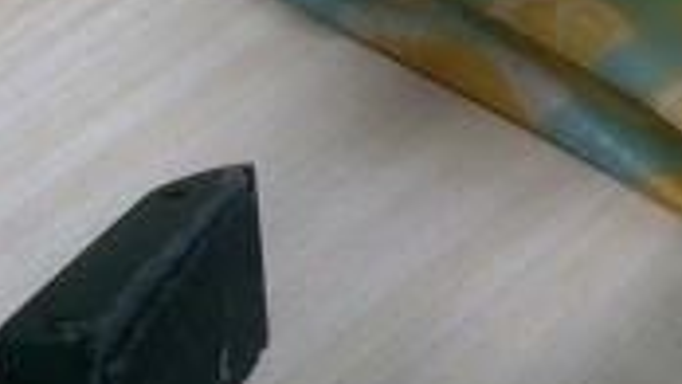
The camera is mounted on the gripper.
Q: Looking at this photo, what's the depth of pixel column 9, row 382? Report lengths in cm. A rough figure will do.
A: 7 centimetres.
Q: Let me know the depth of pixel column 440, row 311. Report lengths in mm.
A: 135 millimetres.
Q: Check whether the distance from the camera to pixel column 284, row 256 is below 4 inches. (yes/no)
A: No.
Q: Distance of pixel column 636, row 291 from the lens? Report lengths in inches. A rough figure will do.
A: 5 inches.
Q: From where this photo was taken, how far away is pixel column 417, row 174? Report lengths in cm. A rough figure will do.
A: 14 centimetres.
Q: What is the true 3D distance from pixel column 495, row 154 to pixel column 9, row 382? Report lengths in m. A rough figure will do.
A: 0.09 metres.
